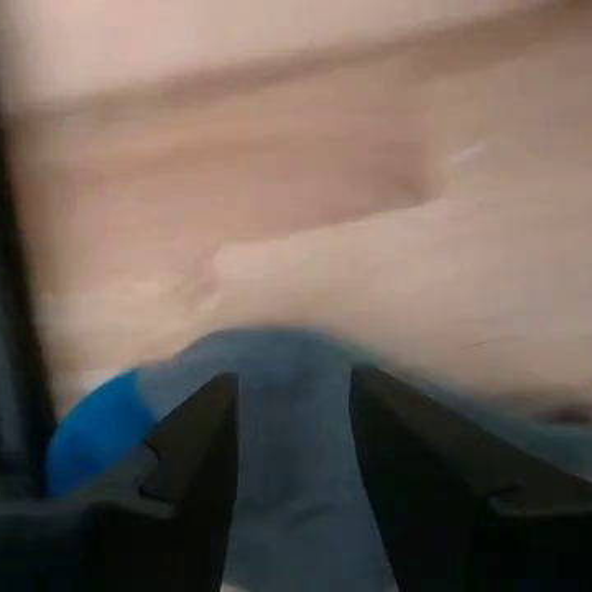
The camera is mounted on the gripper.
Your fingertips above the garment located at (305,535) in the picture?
yes
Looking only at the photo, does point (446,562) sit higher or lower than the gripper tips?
lower
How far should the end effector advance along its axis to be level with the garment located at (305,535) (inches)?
1.2
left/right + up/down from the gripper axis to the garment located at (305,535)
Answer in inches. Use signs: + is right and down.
0.4, 2.6
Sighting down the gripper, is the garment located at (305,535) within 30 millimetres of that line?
no
